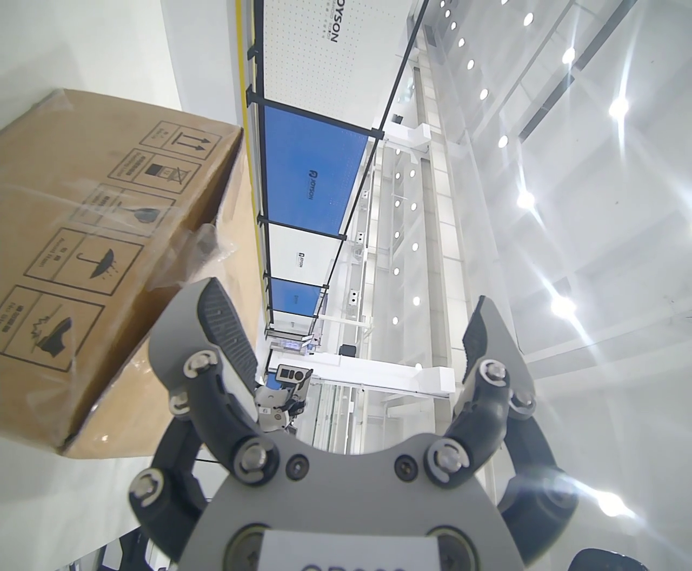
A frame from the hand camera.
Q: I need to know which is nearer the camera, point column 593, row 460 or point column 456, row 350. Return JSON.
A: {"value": "point column 593, row 460"}
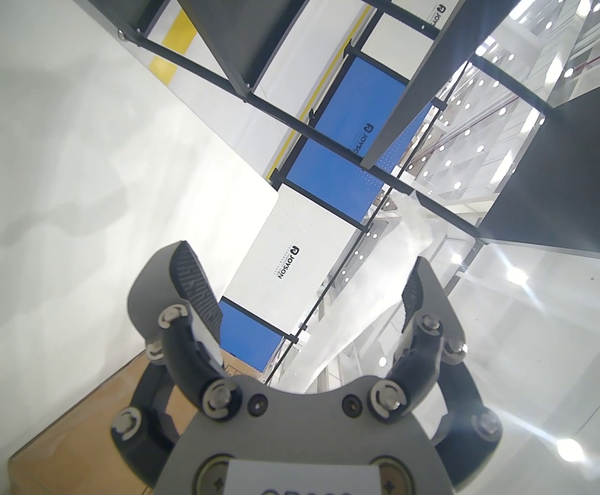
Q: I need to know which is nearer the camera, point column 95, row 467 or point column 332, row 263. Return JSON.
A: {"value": "point column 95, row 467"}
